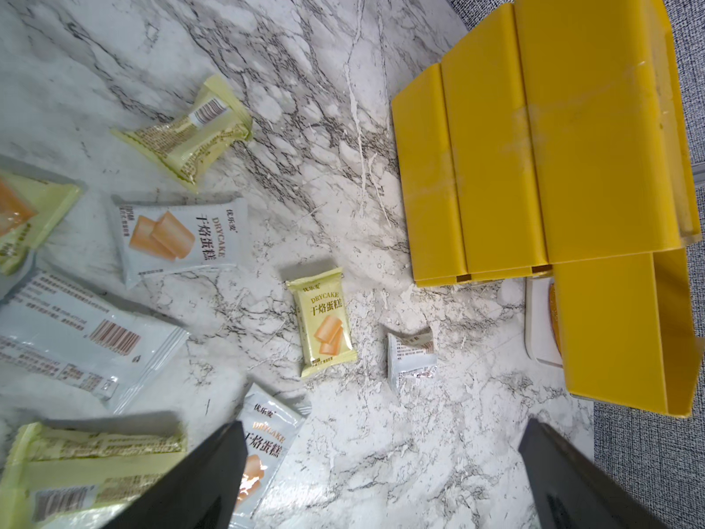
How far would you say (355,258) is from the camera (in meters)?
0.297

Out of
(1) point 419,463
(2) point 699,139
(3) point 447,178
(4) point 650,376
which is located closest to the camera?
(4) point 650,376

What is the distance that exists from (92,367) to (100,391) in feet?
0.045

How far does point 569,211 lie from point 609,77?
80 millimetres

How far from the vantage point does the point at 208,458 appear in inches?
3.15

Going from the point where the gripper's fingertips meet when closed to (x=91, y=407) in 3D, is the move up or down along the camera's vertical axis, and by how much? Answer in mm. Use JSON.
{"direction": "down", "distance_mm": 26}

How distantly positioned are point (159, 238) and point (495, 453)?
0.453 metres

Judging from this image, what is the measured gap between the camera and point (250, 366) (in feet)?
0.768

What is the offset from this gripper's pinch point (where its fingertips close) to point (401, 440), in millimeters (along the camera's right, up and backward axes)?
(43, -120, -209)

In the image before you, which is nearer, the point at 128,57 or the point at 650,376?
the point at 650,376

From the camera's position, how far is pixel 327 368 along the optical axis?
26.8 centimetres

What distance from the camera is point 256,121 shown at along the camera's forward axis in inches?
10.19

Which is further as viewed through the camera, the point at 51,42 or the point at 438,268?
the point at 438,268

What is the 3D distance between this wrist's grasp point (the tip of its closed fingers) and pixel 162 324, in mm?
168

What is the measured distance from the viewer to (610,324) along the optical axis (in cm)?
18.4

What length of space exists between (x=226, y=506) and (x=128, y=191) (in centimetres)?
19.5

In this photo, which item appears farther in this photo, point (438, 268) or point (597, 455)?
point (597, 455)

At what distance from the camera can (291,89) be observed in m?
0.280

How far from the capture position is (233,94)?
234mm

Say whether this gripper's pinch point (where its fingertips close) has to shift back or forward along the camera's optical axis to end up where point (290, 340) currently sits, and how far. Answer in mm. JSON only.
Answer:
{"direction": "forward", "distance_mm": 159}

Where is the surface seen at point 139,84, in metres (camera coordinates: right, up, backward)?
(-0.142, 0.114, -0.217)

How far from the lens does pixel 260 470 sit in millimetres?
215

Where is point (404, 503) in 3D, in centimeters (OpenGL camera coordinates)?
(5.5, -23.0, -29.6)

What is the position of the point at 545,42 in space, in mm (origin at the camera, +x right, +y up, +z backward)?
(140, 151, -204)

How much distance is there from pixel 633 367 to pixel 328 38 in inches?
14.69

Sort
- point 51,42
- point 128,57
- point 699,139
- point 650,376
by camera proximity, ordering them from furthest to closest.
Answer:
point 699,139
point 128,57
point 51,42
point 650,376

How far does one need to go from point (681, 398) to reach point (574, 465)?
0.648 feet
